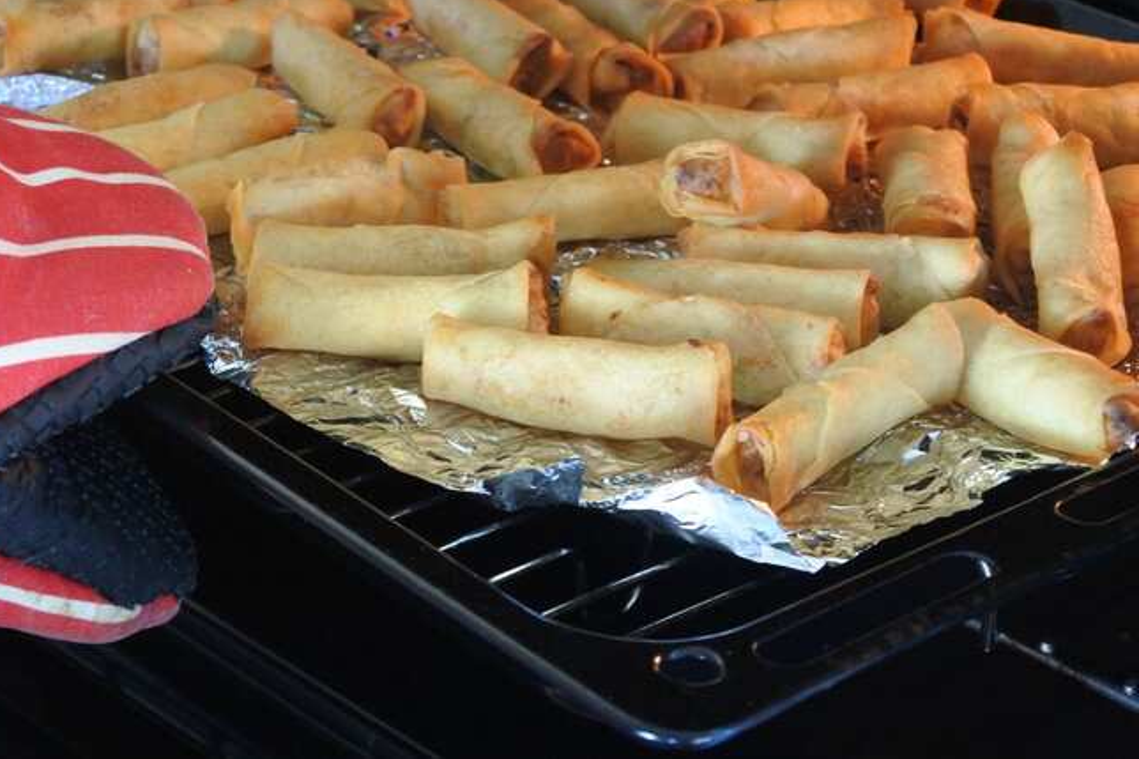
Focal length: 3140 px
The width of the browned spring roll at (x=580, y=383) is 27 millimeters.
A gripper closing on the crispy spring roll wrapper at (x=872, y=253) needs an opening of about 28 millimeters.
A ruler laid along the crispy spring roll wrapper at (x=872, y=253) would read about 99 millimeters.
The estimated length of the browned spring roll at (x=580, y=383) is 91 millimeters.
